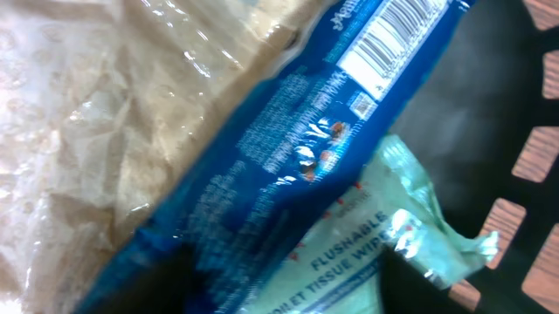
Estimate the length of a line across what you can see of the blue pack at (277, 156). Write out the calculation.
Actual size ≈ 3.9 cm
Endpoints: (230, 117), (331, 202)
Size in pixels = √((331 - 230)² + (202 - 117)²) = 132 px
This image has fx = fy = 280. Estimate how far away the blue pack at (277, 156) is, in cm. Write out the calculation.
Depth = focal length · actual size / size in pixels = 280 · 3.9 / 132 = 8.3 cm
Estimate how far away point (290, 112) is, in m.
0.080
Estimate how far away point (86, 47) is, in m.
0.095
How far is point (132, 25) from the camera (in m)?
0.098
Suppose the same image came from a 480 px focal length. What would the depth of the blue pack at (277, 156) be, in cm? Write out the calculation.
Depth = focal length · actual size / size in pixels = 480 · 3.9 / 132 = 14.2 cm
